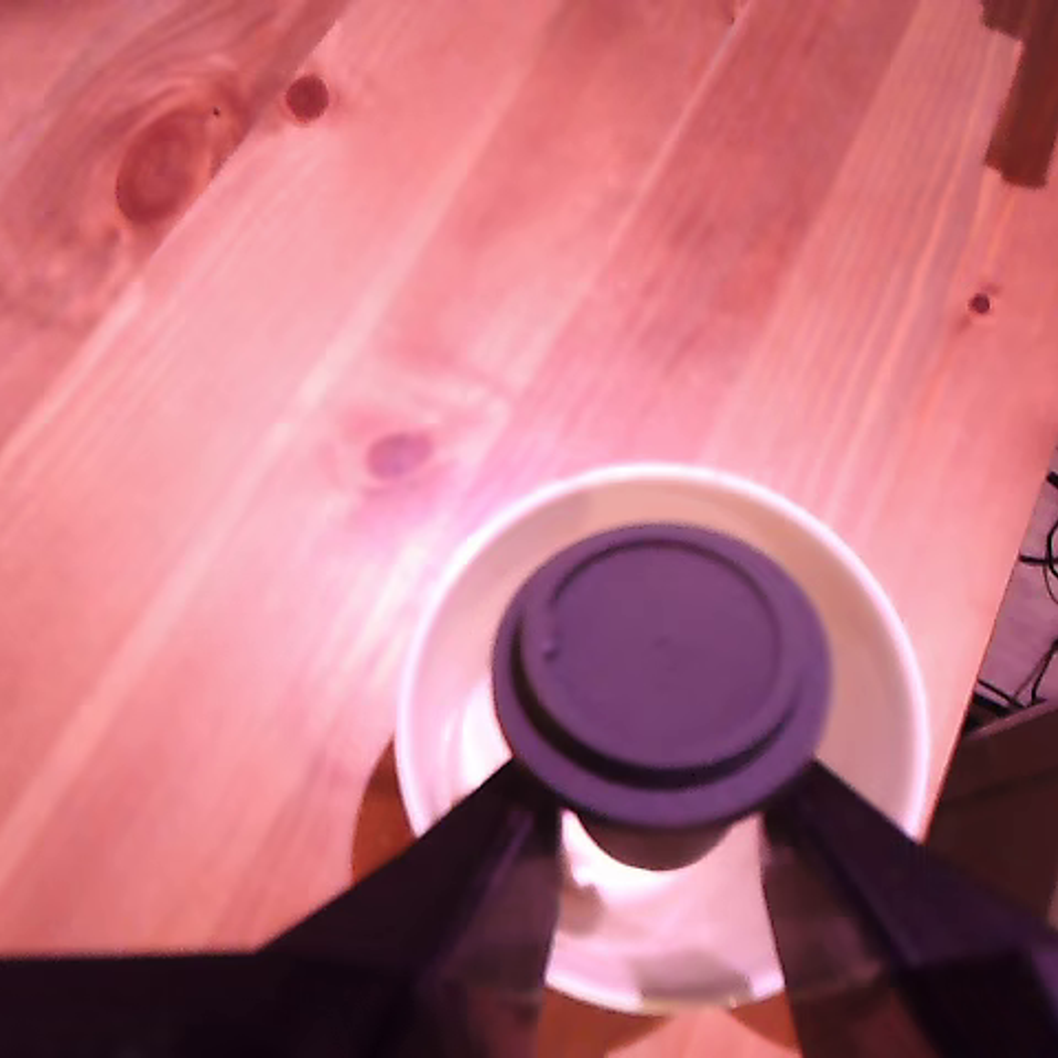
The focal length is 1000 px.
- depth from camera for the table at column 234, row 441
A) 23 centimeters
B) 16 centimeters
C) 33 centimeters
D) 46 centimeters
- A
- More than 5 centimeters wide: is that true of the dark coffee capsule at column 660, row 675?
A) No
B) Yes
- A
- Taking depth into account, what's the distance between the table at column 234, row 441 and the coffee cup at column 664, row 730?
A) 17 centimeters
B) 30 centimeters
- A
